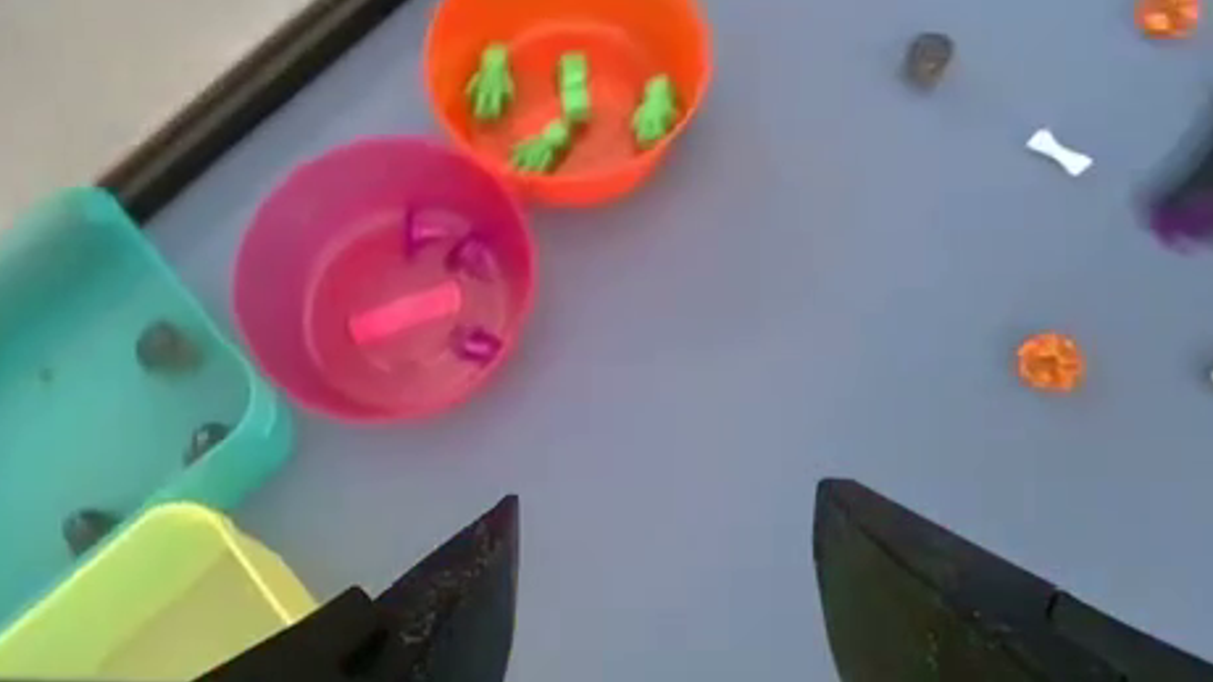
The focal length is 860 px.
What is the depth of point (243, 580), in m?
0.340
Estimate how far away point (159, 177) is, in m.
0.378
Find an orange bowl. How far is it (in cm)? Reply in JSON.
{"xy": [567, 64], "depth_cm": 38.1}
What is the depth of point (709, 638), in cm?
32.7
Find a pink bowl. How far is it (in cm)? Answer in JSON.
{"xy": [385, 283], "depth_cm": 37.1}
